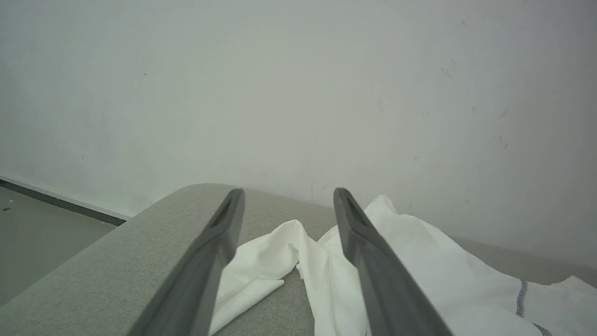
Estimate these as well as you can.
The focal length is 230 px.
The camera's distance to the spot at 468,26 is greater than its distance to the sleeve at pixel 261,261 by 176 millimetres.
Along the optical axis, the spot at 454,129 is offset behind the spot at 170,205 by 79 millimetres.
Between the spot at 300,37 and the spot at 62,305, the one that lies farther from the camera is the spot at 300,37.
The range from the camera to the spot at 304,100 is 564 millimetres.
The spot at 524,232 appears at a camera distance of 563 millimetres.
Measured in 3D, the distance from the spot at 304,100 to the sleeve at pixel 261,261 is 403 millimetres.
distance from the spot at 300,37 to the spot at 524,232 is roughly 739 millimetres
